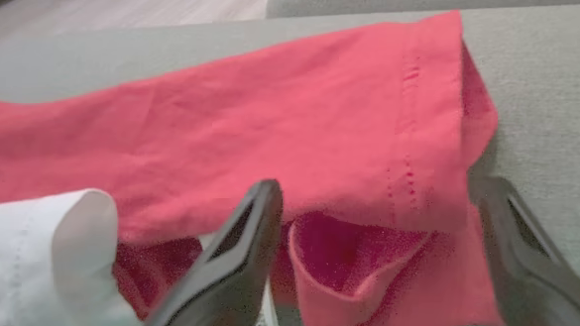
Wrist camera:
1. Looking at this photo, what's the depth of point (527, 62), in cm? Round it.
24 centimeters
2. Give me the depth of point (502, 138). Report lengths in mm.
204 millimeters
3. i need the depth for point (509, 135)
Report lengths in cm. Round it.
20 centimeters
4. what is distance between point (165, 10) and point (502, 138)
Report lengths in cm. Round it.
156 centimeters
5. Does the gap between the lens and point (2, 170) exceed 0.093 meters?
yes
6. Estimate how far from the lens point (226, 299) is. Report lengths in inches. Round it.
3 inches
